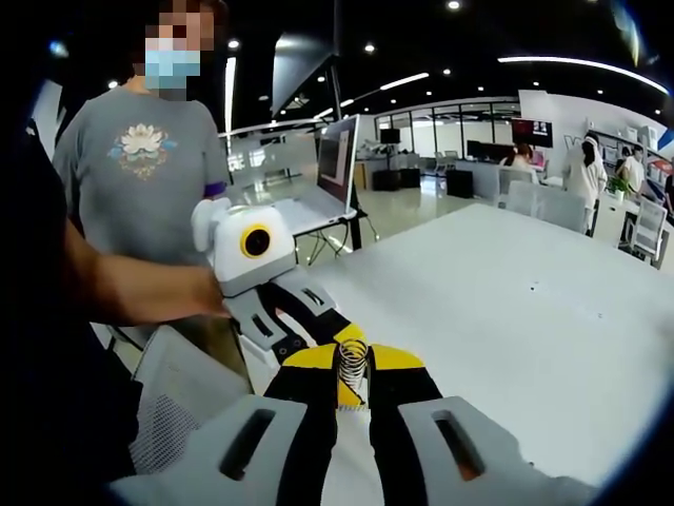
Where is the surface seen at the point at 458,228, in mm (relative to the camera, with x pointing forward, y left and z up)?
(771, -425, 74)

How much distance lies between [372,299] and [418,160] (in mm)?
5068

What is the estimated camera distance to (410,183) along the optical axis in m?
4.692

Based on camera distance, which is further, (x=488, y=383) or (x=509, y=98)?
(x=509, y=98)

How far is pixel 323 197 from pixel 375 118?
5.268 m

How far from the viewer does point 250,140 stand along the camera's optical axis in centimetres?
456.0

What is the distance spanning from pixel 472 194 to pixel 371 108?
11.038 feet

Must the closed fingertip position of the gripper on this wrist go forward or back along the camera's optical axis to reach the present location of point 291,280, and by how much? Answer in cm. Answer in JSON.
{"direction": "forward", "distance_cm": 6.0}

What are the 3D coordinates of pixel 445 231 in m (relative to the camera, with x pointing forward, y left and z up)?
(0.757, -0.362, 0.059)

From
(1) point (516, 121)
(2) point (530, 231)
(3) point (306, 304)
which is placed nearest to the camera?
(3) point (306, 304)

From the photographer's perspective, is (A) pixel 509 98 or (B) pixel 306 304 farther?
(A) pixel 509 98

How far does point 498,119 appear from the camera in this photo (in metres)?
3.725

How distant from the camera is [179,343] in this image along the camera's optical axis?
0.214 meters

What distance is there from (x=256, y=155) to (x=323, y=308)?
540.6 cm

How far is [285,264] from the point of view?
184 mm

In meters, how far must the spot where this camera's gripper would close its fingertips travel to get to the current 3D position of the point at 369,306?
0.333

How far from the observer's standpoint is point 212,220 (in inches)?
6.22

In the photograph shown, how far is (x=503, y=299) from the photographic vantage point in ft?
1.267

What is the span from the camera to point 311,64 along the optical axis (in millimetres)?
338

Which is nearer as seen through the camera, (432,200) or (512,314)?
(512,314)

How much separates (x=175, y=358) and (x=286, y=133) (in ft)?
17.613

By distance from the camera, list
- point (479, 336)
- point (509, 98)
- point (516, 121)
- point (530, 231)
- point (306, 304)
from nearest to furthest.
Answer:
1. point (306, 304)
2. point (479, 336)
3. point (530, 231)
4. point (516, 121)
5. point (509, 98)

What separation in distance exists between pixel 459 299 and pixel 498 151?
4767mm

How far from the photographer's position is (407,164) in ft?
15.702

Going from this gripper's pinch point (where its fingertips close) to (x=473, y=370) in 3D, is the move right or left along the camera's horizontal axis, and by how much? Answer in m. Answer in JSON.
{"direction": "right", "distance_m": 0.189}

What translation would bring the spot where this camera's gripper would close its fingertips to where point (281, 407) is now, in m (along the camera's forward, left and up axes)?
(-0.073, 0.024, 0.014)

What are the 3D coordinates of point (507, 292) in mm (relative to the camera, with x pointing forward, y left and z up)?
(403, -363, -102)
